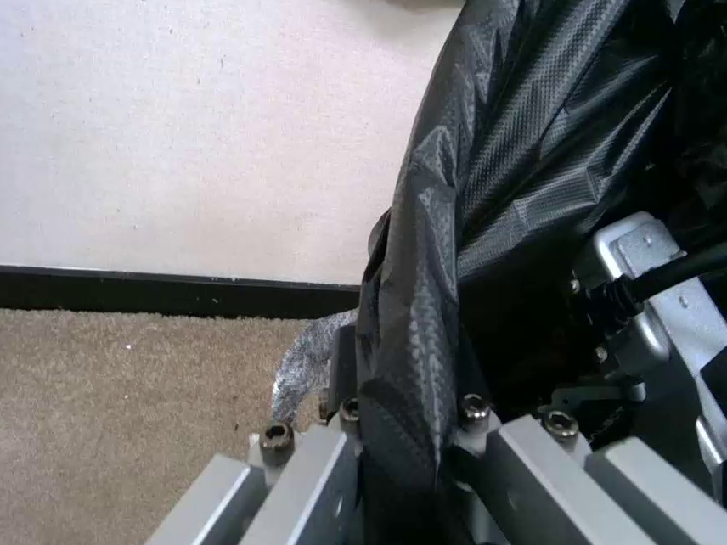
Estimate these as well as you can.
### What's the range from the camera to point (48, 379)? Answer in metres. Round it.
It's about 0.51 m away.

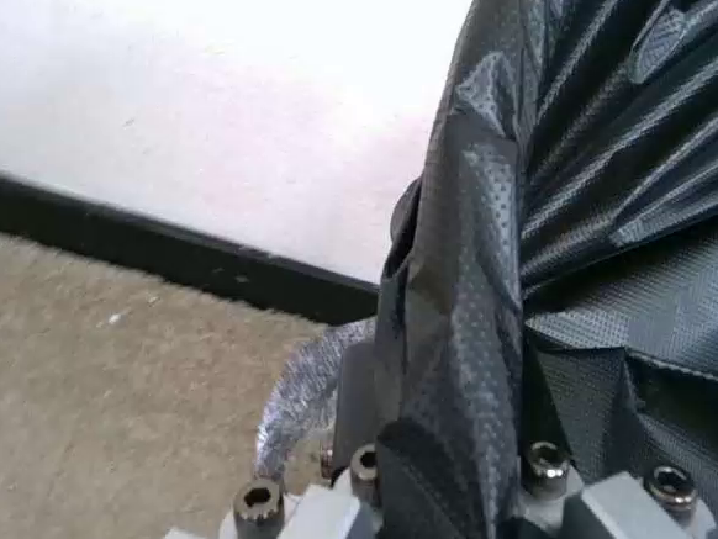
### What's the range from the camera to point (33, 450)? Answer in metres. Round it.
It's about 0.49 m away.

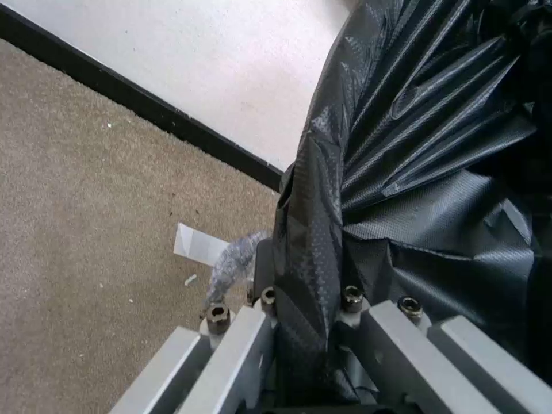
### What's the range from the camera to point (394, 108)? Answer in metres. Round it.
It's about 0.16 m away.

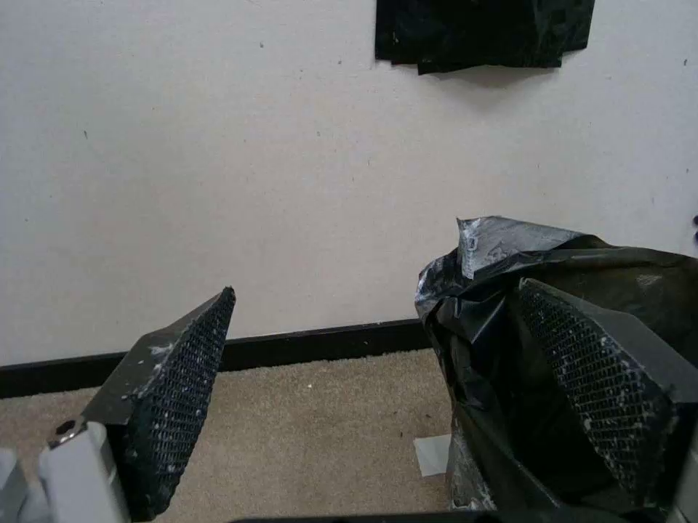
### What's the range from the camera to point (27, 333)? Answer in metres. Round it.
It's about 0.60 m away.

